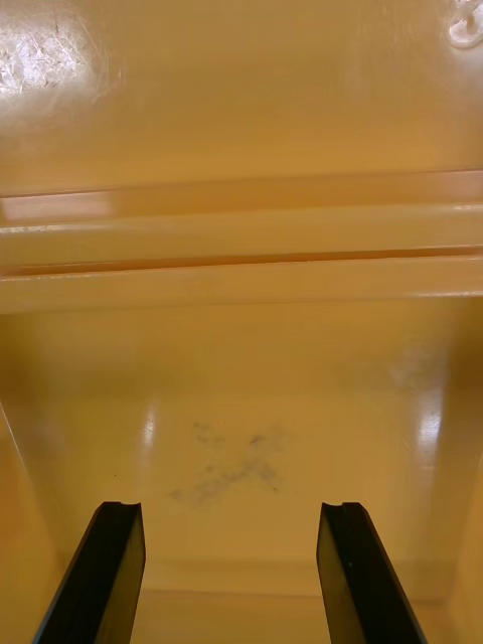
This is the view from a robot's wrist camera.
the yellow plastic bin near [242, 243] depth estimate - 5.3 in
